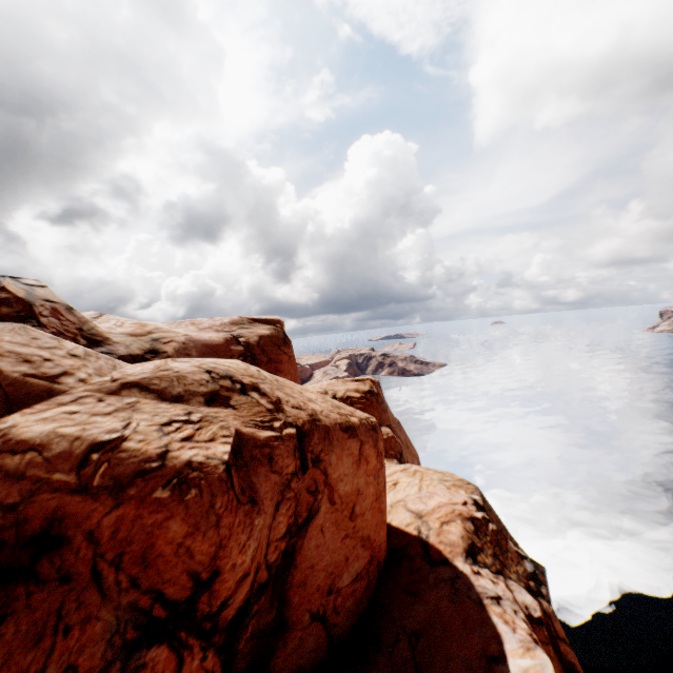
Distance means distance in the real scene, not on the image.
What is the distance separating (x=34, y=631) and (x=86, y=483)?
267cm

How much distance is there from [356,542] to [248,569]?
25.5 feet

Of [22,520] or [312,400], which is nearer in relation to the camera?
[22,520]

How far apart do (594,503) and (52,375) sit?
188 feet

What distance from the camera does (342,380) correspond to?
139ft

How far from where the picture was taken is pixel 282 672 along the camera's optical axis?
12354mm

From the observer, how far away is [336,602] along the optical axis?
1418cm

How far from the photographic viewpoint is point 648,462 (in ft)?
170

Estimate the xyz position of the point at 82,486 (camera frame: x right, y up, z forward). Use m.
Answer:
(-6.04, -3.57, 8.00)

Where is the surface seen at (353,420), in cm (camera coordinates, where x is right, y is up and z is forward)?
(87, -445, 1766)

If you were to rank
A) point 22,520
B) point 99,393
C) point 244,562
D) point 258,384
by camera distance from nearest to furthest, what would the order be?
point 22,520 < point 244,562 < point 99,393 < point 258,384

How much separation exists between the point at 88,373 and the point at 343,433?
10700 mm

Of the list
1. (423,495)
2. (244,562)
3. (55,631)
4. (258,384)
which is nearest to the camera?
(55,631)

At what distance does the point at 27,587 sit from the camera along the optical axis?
272 inches

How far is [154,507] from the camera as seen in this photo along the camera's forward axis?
811cm

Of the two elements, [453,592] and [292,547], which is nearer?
[292,547]

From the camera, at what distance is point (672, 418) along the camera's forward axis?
6684 cm

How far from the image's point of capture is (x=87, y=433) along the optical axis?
8.97m

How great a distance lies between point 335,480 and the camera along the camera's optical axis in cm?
1492

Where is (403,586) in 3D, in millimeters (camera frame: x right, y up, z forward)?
(3333, -12431, 16734)

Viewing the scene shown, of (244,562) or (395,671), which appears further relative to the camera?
(395,671)

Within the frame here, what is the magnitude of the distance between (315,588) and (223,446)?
7874mm

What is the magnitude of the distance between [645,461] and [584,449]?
792 cm
